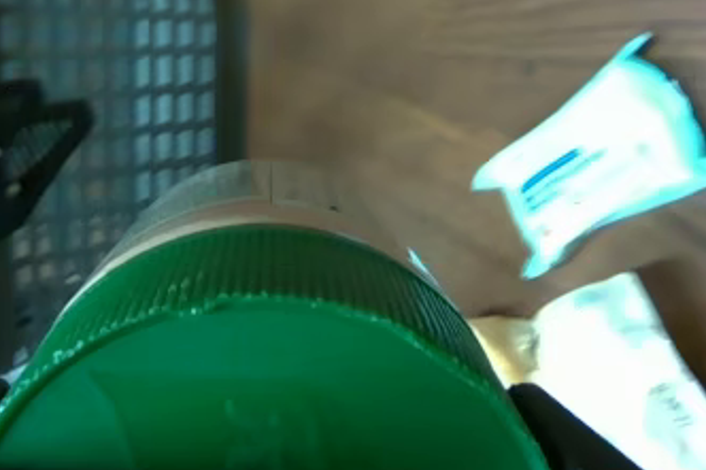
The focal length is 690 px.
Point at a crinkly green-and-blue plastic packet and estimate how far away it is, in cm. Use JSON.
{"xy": [613, 158], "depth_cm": 33.6}
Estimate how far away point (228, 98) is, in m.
0.701
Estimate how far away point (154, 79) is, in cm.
63.9
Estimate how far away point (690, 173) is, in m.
0.309
